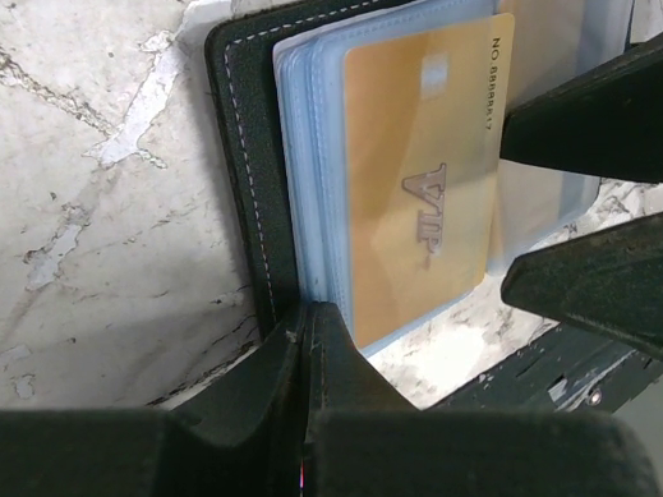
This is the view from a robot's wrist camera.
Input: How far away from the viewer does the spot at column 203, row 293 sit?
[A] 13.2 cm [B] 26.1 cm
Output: A
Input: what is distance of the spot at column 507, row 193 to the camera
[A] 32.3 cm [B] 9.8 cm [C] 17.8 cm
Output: C
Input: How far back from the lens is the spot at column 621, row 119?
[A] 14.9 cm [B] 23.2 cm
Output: A
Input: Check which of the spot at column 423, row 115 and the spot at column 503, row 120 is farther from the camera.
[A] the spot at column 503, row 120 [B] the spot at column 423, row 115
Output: A
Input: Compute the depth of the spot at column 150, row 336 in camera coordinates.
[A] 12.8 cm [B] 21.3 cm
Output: A
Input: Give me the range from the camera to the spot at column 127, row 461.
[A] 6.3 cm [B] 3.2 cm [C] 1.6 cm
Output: B
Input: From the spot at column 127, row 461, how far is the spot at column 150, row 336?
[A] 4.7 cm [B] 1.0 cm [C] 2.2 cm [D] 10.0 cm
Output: D
